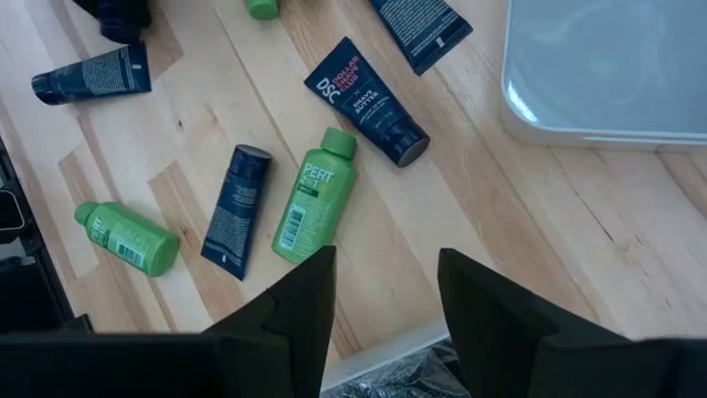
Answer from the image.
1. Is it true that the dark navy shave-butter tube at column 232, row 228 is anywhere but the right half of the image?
Yes
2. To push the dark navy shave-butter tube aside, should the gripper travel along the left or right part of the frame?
Left
